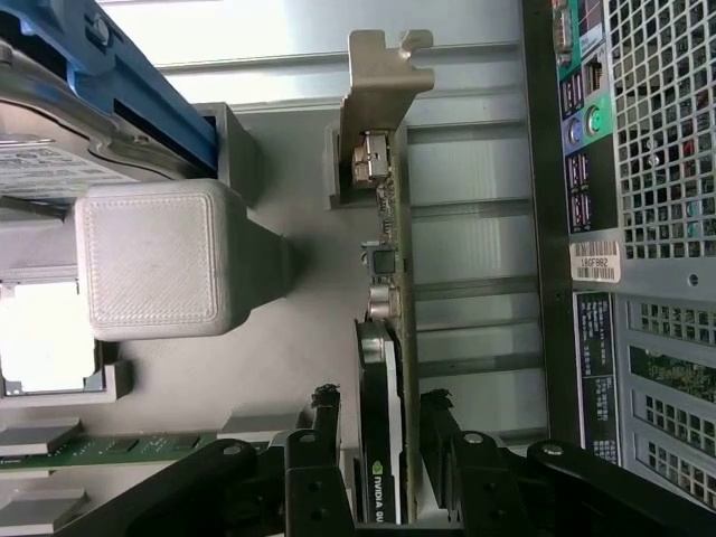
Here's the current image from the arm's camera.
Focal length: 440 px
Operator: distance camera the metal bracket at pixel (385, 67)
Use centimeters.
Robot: Around 9.7 centimeters.
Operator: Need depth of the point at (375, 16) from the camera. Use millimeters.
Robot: It's about 220 millimeters away.
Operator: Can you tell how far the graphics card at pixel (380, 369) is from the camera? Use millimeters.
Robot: Depth: 143 millimeters.
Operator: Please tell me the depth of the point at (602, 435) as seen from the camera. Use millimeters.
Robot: Estimated at 210 millimeters.
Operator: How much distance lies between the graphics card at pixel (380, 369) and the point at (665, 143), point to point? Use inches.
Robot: The distance is about 4.7 inches.
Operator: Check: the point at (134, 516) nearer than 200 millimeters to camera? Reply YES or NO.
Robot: YES
